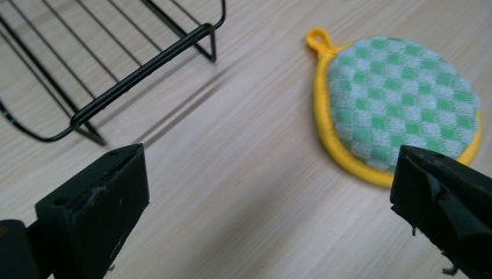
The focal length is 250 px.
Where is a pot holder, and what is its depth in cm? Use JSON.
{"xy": [400, 105], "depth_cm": 17.1}
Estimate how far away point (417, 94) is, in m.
0.174
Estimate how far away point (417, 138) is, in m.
0.162
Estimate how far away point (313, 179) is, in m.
0.179
